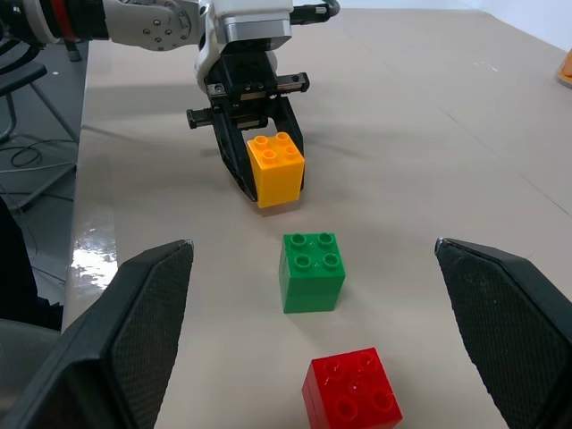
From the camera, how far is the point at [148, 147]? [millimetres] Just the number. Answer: 319
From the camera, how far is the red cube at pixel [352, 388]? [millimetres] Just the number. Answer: 150
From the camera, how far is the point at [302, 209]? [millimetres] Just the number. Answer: 278
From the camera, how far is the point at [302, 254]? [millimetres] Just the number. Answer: 195
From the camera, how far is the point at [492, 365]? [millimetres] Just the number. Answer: 76
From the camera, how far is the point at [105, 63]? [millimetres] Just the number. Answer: 427
